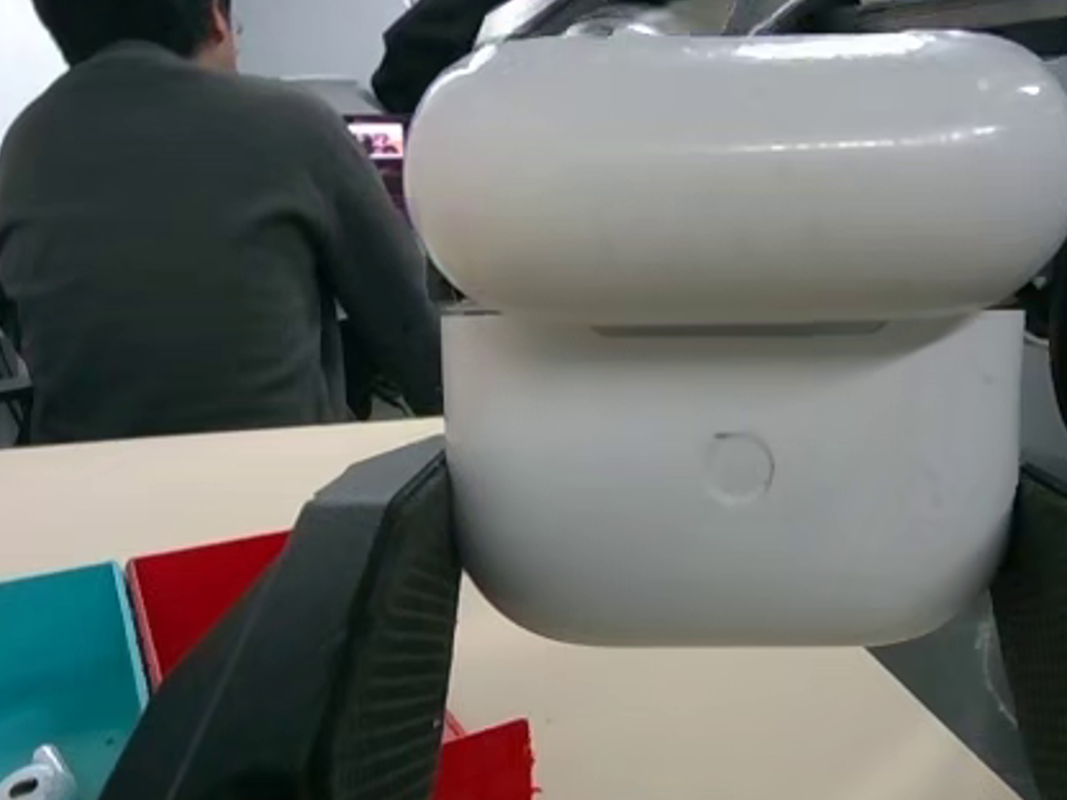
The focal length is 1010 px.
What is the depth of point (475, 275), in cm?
7.5
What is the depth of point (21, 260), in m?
0.95
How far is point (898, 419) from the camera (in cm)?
8.2
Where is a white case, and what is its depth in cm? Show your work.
Position in the image: (732, 460)
Endpoints: (746, 39), (746, 644)
Size in the image = 644 - 39 = 605 px
Real size ≈ 5.0 cm
Depth = focal length * real size / size in the image = 1010 * 5.0 / 605 = 8.3 cm
